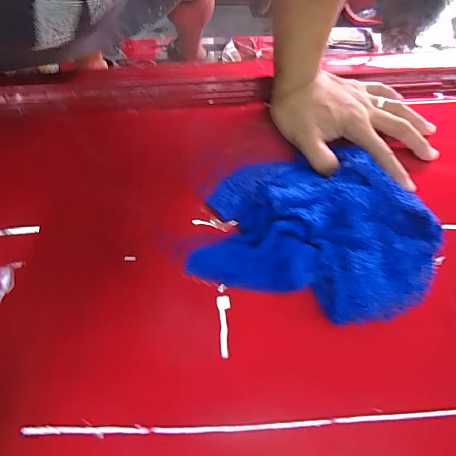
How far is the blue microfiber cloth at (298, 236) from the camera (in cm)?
35.2
